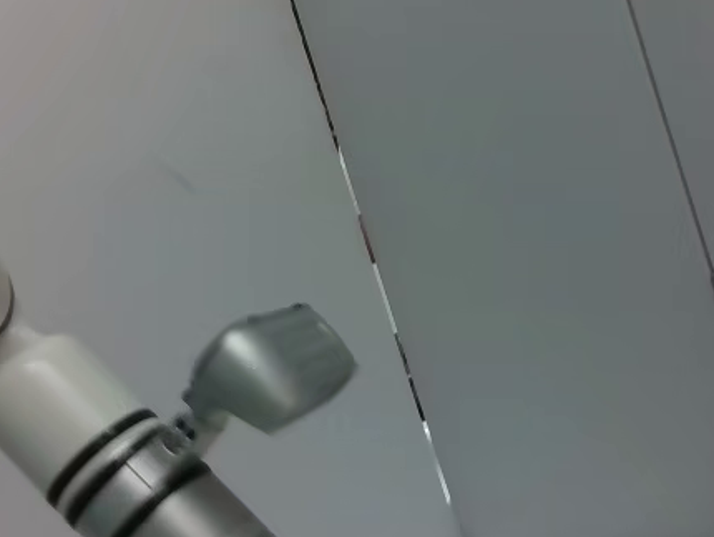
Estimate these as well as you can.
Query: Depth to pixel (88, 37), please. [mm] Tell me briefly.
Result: Pixel (88, 37) appears at a camera distance of 920 mm.
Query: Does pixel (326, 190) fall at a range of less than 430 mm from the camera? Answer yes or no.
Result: no
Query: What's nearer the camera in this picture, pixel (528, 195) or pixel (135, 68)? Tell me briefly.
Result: The nearer to the camera, of pixel (528, 195) and pixel (135, 68), is pixel (528, 195).
